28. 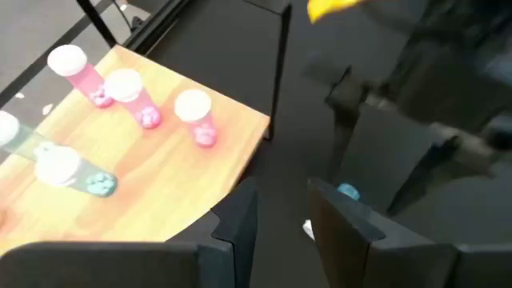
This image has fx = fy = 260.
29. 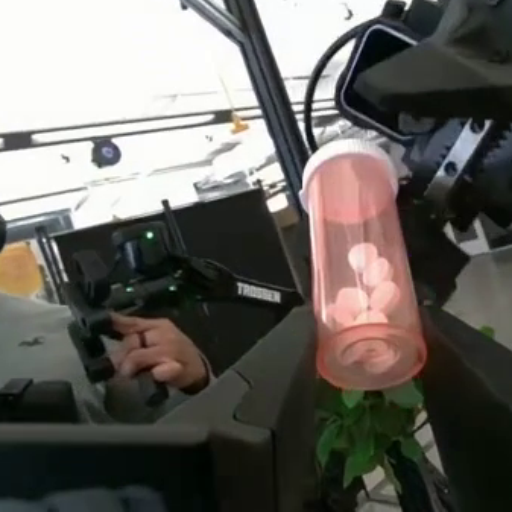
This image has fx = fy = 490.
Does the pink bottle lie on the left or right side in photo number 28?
left

